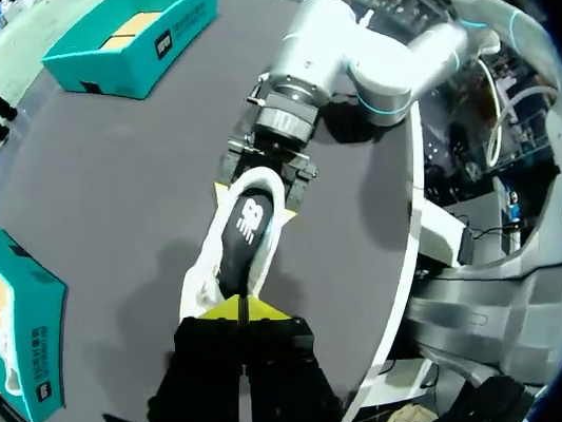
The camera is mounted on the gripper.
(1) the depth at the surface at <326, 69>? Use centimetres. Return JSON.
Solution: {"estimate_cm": 25.1}
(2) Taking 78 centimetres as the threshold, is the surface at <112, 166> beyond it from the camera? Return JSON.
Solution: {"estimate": false}
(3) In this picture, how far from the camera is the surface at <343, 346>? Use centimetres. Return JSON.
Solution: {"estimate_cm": 34.7}
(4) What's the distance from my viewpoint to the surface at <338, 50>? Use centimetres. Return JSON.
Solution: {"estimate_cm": 24.8}
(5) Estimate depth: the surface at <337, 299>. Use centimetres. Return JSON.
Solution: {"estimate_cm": 36.1}
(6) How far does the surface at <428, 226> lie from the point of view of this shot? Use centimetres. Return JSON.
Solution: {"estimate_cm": 71.3}
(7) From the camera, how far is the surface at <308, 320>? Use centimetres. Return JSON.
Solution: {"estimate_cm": 34.2}
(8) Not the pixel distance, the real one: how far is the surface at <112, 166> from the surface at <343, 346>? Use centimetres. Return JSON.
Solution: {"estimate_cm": 53.9}
